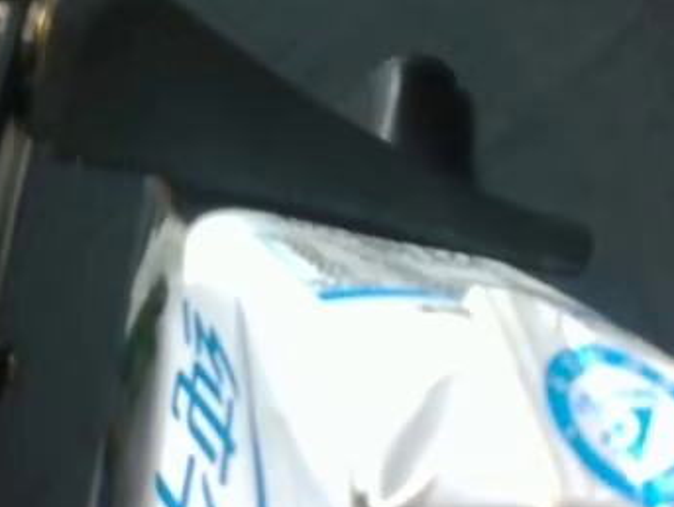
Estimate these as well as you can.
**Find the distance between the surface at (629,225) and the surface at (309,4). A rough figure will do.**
16 cm

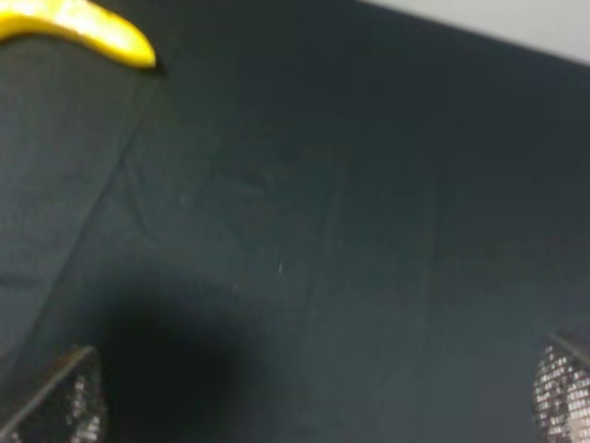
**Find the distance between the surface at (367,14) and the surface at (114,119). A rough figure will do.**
29 cm

